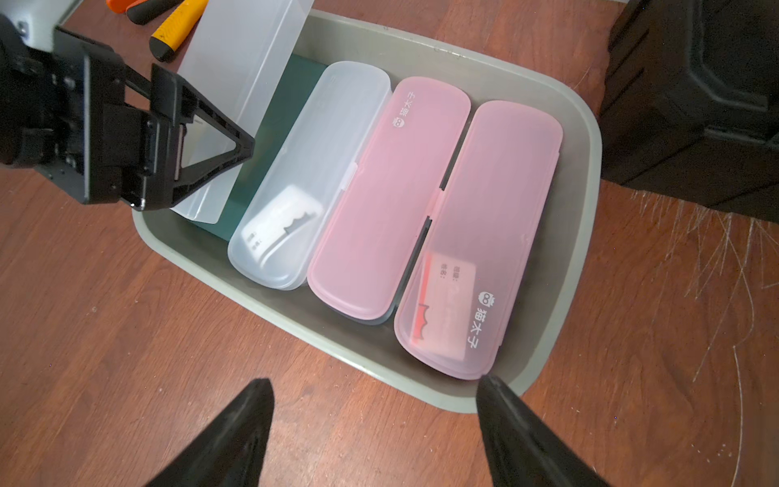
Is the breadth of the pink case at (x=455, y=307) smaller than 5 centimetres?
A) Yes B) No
B

